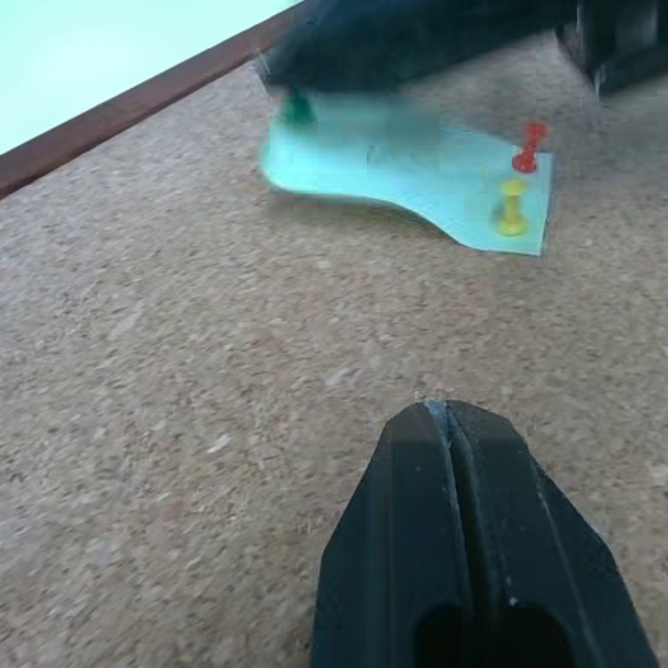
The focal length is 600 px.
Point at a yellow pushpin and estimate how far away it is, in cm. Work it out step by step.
Pixel: (514, 226)
Edge pixels: (511, 179), (511, 235)
Size in pixels = 235 - 179 = 56 px
Physical size ≈ 1.4 cm
Depth = focal length × physical size / size in pixels = 600 × 1.4 / 56 = 15.0 cm
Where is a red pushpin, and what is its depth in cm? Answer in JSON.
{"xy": [523, 162], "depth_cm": 16.8}
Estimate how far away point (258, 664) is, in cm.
8.3
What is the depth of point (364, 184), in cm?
15.7
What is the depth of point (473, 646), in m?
0.062
